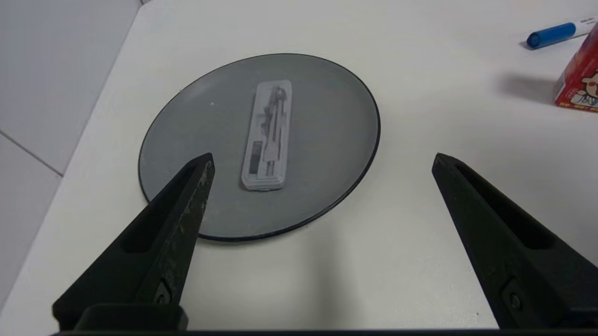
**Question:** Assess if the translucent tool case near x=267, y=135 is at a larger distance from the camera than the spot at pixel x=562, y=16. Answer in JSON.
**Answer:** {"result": false}

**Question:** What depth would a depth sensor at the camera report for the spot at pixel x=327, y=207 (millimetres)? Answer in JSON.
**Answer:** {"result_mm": 224}

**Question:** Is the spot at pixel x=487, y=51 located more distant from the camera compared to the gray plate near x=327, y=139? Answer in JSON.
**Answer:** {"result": true}

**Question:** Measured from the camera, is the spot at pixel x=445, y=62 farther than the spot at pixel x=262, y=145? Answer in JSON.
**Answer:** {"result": true}

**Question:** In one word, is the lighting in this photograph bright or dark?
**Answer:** Bright

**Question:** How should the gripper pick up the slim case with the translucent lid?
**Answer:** It should grasp the case gently across its narrow width, by its long sides.

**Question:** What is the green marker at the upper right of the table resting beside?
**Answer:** The marker at the upper right is blue and white rather than green, and it lies near a red box.

